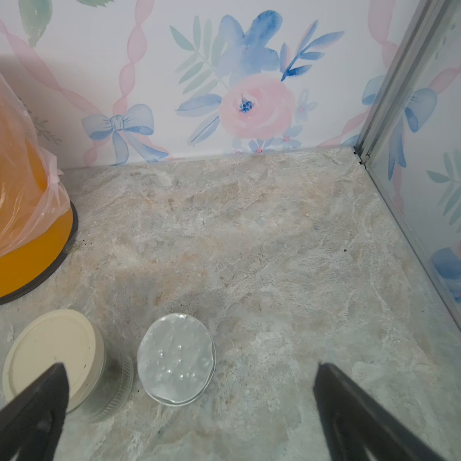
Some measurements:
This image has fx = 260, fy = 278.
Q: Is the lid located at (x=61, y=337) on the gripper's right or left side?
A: Should be left.
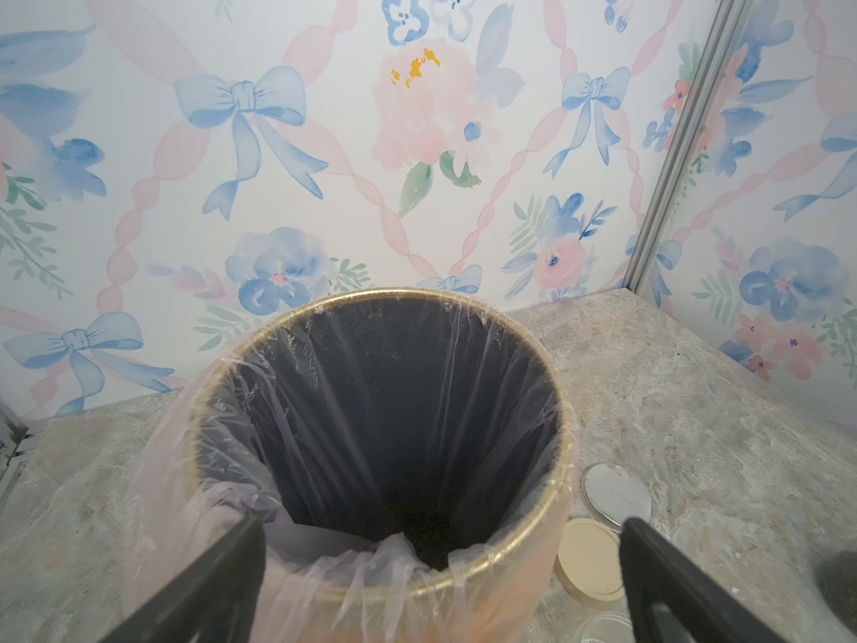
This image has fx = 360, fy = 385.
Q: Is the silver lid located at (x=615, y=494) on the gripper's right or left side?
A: Should be right.
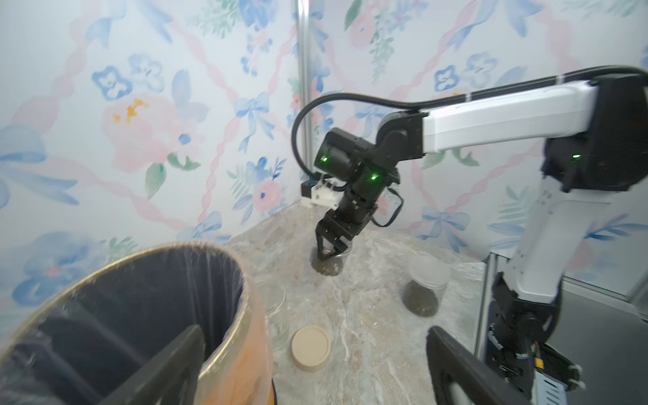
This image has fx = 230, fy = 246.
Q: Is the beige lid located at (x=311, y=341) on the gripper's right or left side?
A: Should be left.
